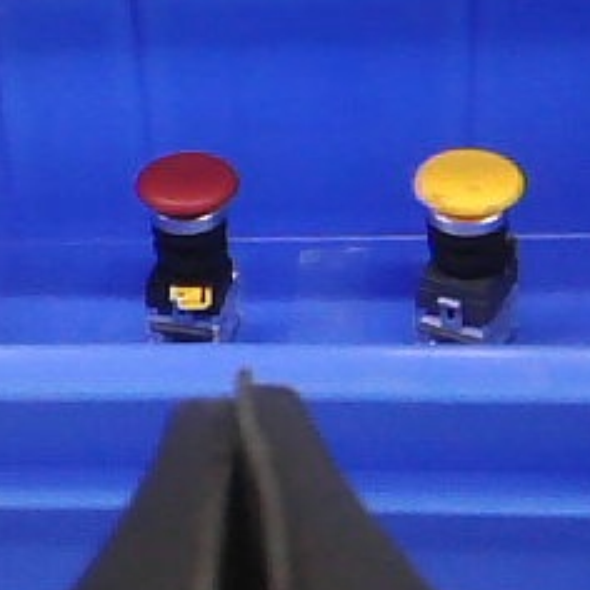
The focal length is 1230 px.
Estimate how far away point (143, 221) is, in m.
0.556
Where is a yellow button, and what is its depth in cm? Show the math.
Location: (468, 186)
Edge pixels: (413, 186), (526, 186)
Span in the image = 526 − 413 = 113 px
Real span ≈ 3.9 cm
Depth = focal length × real span / span in the image = 1230 × 3.9 / 113 = 42.5 cm
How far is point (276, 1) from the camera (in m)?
0.503
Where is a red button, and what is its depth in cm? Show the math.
Location: (186, 186)
Edge pixels: (136, 186), (238, 186)
Span in the image = 238 − 136 = 102 px
Real span ≈ 3.8 cm
Depth = focal length × real span / span in the image = 1230 × 3.8 / 102 = 45.8 cm
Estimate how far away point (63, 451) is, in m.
0.217
